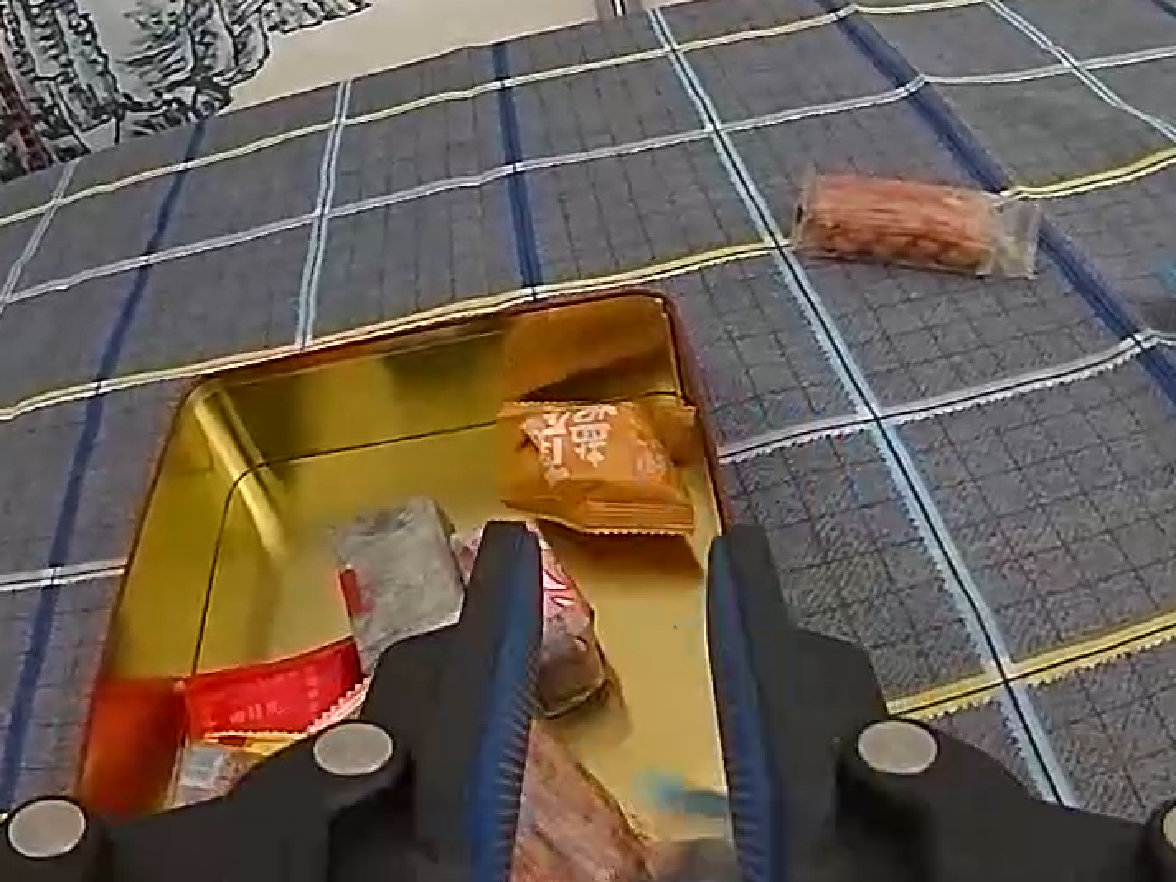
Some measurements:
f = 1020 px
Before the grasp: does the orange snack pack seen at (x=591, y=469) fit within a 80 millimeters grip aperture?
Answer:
Yes.
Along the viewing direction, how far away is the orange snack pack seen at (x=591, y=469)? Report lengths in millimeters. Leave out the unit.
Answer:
304
